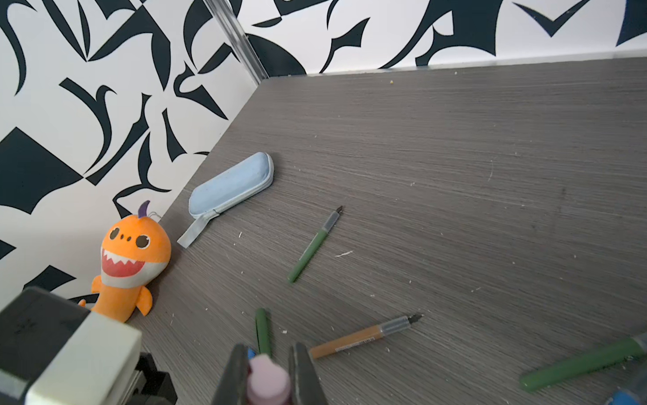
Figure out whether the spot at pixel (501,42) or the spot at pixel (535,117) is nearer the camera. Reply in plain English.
In this photo, of the spot at pixel (535,117) and the spot at pixel (501,42), the one closer to the camera is the spot at pixel (535,117).
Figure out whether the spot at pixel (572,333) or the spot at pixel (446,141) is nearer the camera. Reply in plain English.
In this photo, of the spot at pixel (446,141) and the spot at pixel (572,333), the one closer to the camera is the spot at pixel (572,333).
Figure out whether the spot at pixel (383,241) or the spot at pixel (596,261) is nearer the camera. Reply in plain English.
In this photo, of the spot at pixel (596,261) and the spot at pixel (383,241), the one closer to the camera is the spot at pixel (596,261).
